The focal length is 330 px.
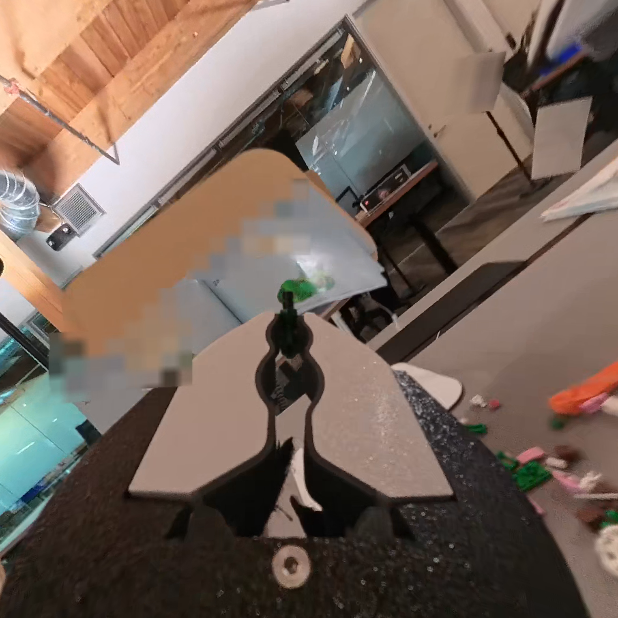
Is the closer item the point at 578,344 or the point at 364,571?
the point at 364,571

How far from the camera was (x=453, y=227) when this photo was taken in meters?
3.864

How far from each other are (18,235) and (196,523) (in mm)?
3763

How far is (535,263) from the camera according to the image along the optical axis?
1.618ft

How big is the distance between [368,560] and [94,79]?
4438 mm

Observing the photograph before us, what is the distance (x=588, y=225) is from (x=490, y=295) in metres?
0.146

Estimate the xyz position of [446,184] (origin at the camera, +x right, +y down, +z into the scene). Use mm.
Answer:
(1608, -1438, 4167)

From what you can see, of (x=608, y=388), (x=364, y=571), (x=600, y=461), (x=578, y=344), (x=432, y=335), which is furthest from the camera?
(x=432, y=335)

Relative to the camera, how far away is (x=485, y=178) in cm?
412.9

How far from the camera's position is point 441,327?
51.8 centimetres

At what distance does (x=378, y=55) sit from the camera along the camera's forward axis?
3.779 meters

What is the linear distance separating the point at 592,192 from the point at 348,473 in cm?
67.0

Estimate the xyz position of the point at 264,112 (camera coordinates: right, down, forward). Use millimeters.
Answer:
(-511, -2125, 3790)

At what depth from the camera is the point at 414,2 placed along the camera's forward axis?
3845 millimetres

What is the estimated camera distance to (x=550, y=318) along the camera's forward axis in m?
0.373

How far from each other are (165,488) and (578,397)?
308mm

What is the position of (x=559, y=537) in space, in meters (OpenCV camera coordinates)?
(0.150, 0.139, 0.195)

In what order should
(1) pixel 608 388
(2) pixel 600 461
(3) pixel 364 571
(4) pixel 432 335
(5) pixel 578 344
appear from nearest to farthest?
1. (3) pixel 364 571
2. (2) pixel 600 461
3. (1) pixel 608 388
4. (5) pixel 578 344
5. (4) pixel 432 335

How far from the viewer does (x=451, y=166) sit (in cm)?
397.1

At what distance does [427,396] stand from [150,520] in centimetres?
7.0

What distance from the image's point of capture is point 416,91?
12.940 feet

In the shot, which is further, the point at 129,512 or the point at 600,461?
the point at 600,461
